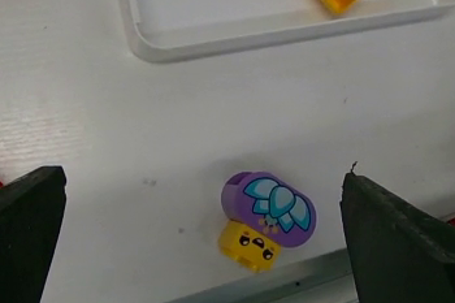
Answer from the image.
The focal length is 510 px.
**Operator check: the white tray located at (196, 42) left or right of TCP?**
left

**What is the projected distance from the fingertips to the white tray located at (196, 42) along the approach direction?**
172 mm

